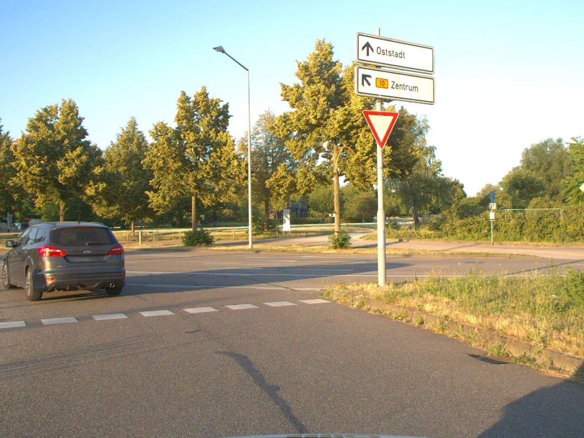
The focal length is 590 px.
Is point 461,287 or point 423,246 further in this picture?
point 423,246

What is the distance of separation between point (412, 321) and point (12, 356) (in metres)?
5.45

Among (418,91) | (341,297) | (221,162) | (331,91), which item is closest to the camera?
(341,297)

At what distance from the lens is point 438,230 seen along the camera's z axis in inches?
1769

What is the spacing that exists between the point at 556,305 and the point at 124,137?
4349cm

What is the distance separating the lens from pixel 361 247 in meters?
32.3

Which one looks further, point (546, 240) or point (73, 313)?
point (546, 240)

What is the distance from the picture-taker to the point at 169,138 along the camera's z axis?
3362 centimetres

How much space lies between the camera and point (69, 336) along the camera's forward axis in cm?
802

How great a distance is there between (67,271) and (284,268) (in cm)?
1012

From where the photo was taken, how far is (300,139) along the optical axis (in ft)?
108

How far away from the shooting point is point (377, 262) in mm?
22758

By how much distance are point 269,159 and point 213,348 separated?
35.0 metres

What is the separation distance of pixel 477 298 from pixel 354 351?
106 inches

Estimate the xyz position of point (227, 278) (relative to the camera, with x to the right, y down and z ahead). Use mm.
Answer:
(-1804, 1577, 16493)

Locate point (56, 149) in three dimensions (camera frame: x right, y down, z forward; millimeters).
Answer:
(-15744, -4404, 39619)

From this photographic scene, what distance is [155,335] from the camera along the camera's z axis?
7.99m

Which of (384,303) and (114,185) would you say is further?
(114,185)

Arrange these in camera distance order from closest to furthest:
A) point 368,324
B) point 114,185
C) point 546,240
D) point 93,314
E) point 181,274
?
1. point 368,324
2. point 93,314
3. point 181,274
4. point 546,240
5. point 114,185

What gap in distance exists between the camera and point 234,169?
3533cm

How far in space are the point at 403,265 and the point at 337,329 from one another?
1344 cm

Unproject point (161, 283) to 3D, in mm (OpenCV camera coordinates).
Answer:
(-3281, 1546, 14851)

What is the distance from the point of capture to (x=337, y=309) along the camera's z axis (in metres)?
10.1
